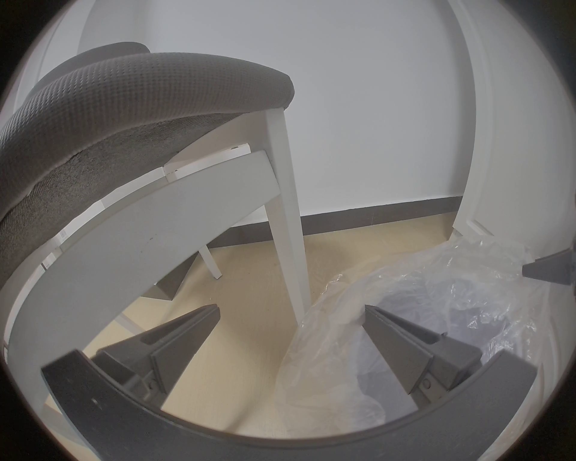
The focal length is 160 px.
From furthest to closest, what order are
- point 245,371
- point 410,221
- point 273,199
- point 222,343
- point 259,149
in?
point 410,221, point 222,343, point 245,371, point 273,199, point 259,149

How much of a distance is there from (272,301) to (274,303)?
0.013 m

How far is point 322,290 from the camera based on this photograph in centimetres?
42.7

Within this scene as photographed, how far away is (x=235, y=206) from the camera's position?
0.321ft

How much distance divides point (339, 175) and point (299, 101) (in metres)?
0.277

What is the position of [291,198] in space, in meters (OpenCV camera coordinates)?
(0.004, -0.030, 0.143)

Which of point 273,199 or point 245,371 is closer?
point 273,199

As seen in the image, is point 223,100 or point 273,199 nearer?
point 223,100

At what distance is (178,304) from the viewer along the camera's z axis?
17.39 inches

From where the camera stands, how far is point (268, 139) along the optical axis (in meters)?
0.105

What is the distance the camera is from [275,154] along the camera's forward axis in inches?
4.48

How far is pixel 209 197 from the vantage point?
0.266 feet

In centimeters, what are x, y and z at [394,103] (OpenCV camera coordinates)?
(35.9, -42.9, 36.3)

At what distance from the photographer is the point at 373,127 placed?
1.368 ft

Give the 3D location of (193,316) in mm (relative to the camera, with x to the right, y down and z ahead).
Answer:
(-53, 48, 72)

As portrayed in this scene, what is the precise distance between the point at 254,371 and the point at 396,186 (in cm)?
75.9

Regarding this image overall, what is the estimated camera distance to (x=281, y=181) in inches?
5.04

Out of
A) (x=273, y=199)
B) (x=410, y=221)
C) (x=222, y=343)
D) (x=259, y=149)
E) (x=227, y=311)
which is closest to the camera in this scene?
(x=259, y=149)

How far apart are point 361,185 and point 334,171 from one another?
12.2 centimetres

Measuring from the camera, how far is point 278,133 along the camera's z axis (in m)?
0.108

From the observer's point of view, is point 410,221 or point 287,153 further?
point 410,221

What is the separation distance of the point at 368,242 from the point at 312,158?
370 mm

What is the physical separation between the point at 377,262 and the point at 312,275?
223 millimetres
